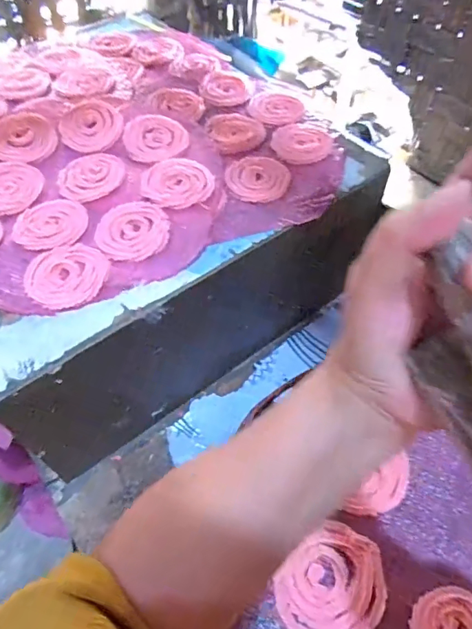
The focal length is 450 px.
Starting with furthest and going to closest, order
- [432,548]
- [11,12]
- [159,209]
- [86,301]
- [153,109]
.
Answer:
[11,12]
[153,109]
[159,209]
[86,301]
[432,548]

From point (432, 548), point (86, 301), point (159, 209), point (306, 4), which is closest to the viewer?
point (432, 548)

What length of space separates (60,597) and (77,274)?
299mm

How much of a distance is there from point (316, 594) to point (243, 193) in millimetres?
399

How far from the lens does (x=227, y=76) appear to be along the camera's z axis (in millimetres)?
666

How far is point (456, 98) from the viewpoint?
0.673 metres

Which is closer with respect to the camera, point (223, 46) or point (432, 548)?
point (432, 548)

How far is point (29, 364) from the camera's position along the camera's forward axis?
0.395m

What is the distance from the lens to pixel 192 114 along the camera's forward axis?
0.612 metres

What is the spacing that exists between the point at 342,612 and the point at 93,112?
23.51 inches

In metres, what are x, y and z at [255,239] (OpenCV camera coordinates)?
(0.021, -0.081, 0.490)

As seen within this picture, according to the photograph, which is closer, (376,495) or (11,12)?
(376,495)

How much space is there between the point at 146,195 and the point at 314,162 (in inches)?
8.48

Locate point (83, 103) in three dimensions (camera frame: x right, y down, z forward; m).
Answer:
(-0.200, -0.277, 0.591)

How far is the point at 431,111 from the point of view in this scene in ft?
2.349

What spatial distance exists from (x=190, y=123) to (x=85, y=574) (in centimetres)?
53.8

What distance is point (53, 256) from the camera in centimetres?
46.3

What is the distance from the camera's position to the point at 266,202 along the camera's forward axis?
518 mm

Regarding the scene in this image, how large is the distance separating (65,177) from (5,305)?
0.613ft

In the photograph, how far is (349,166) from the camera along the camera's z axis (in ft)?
1.847

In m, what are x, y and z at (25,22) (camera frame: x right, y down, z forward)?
(-0.432, -0.599, 0.921)

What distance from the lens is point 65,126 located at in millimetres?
570

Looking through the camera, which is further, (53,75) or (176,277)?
(53,75)
